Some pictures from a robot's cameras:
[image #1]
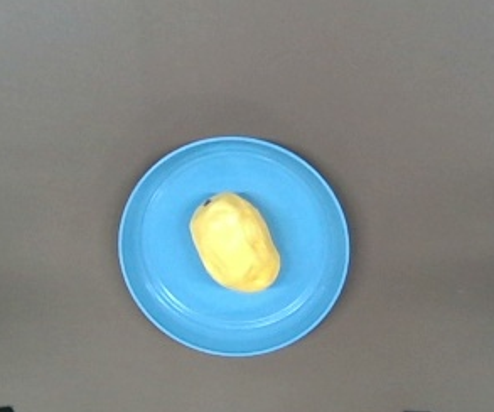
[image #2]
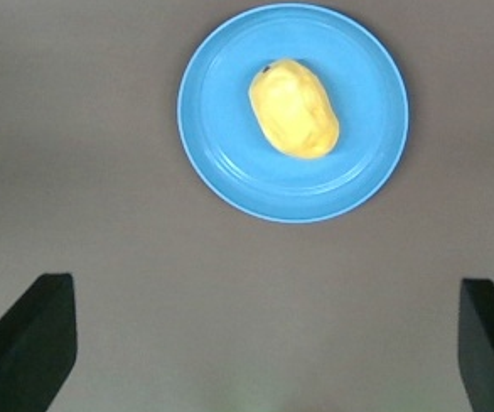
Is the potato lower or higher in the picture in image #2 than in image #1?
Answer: higher
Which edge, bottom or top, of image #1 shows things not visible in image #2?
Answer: top
